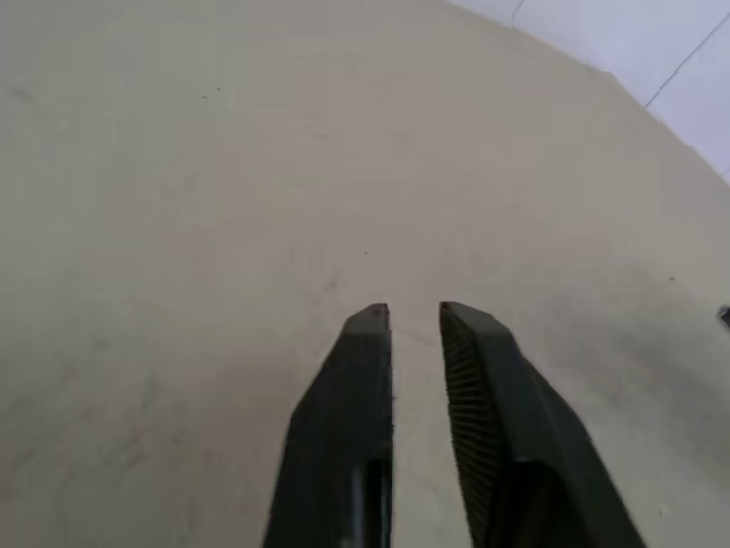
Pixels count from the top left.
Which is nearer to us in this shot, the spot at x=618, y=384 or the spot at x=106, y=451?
The spot at x=106, y=451.

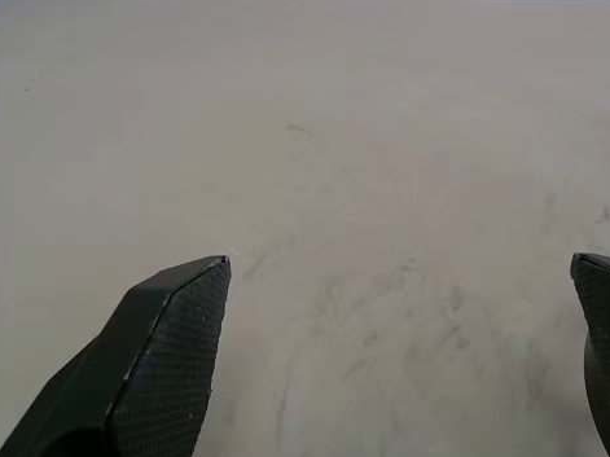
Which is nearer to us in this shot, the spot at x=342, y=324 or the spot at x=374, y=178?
The spot at x=342, y=324.

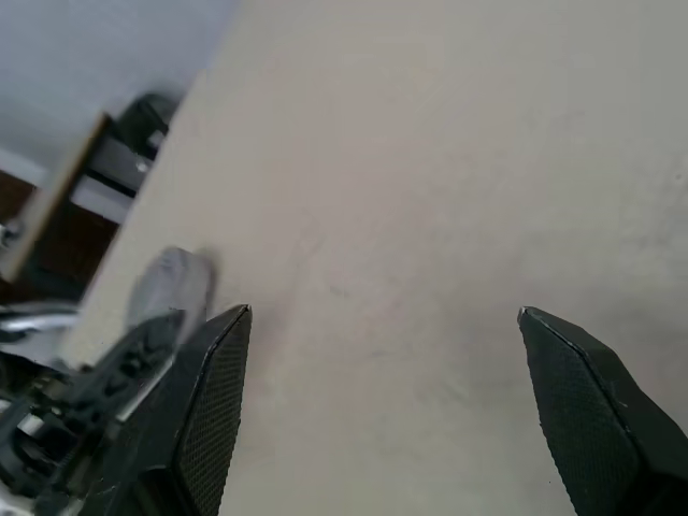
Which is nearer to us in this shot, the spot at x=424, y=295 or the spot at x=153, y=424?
The spot at x=153, y=424.

